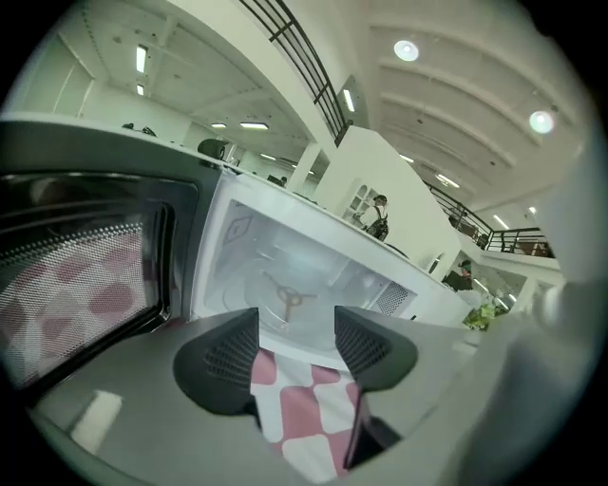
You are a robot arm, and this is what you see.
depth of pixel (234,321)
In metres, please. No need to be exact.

~0.07 m

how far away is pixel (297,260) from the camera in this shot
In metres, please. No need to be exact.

~0.44 m

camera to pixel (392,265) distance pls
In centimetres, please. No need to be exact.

~15 cm

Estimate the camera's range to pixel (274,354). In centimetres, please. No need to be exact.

~21 cm

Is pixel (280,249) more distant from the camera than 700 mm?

no

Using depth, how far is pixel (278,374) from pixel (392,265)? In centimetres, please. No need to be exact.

~24 cm

